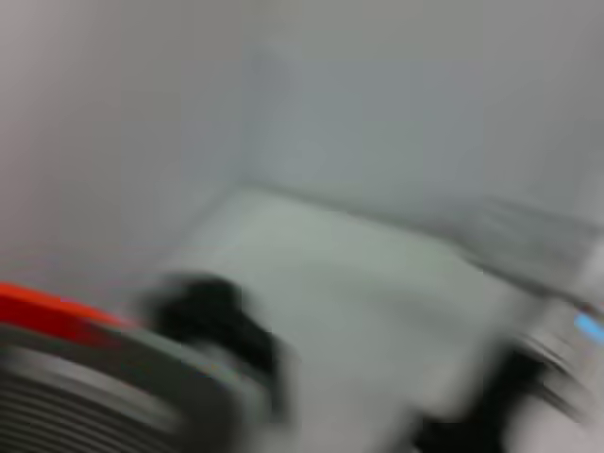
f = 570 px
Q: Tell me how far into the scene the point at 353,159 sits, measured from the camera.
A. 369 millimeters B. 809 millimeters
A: B
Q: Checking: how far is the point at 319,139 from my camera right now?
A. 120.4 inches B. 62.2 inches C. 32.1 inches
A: C
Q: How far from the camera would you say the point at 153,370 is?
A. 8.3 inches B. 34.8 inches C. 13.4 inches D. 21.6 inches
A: C
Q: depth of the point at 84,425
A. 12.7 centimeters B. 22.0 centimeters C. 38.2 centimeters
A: C
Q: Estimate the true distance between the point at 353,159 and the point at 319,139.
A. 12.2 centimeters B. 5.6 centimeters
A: B
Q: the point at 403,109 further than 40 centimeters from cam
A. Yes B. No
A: A
